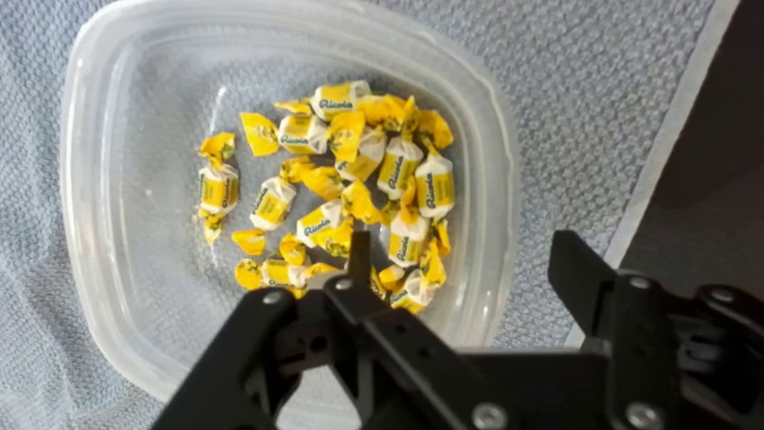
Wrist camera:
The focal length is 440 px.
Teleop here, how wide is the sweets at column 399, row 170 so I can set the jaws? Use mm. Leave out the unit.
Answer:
14
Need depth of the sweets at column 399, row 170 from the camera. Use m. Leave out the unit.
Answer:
0.176
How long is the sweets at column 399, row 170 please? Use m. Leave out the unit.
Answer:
0.024
